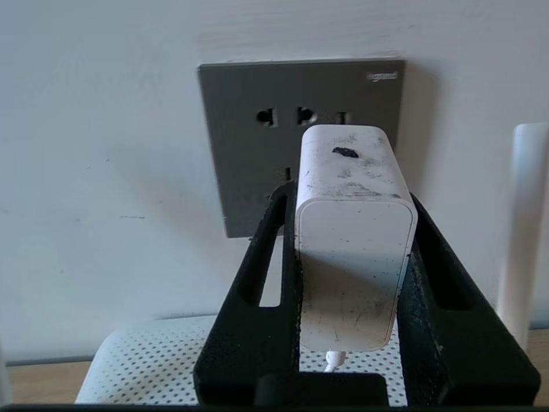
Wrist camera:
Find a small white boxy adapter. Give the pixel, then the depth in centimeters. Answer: column 352, row 229, 9.4 cm
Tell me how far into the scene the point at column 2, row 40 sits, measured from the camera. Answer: approximately 17.7 cm
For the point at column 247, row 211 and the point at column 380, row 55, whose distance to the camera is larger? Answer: the point at column 247, row 211
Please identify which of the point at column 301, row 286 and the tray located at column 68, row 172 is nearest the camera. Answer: I don't see any tray in this image.
